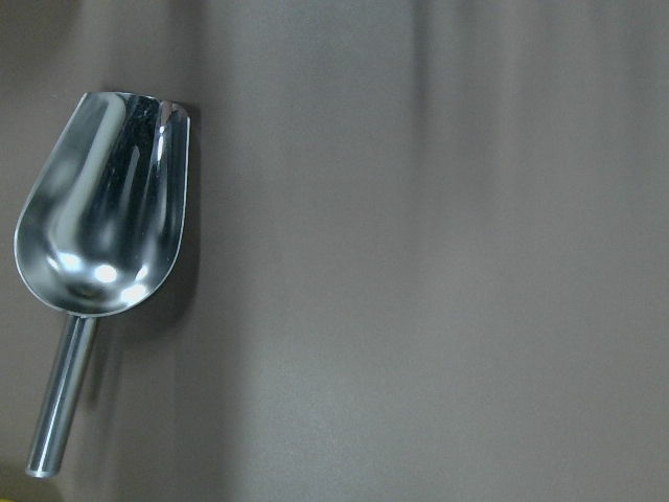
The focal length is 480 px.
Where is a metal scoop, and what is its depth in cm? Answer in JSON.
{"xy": [106, 230], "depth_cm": 29.4}
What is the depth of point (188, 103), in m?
0.32
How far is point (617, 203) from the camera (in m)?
0.33
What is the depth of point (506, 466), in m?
0.34
